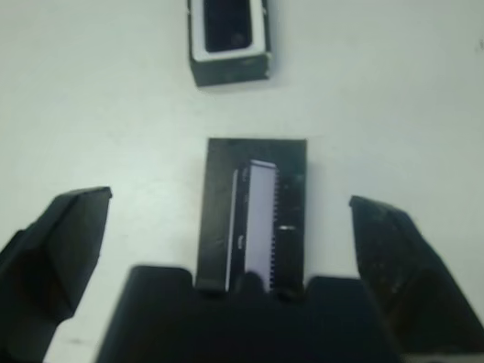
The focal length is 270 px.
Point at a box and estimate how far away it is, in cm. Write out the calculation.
Location: (228, 31)
Edges: (189, 43), (269, 40)
Size in the image = √((269 − 189)² + (43 − 40)²) = 80 px
True size ≈ 5.6 cm
Depth = focal length × true size ÷ size in the image = 270 × 5.6 ÷ 80 = 18.9 cm
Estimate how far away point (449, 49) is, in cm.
17.1
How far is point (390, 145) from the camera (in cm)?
17.0
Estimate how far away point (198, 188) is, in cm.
18.7
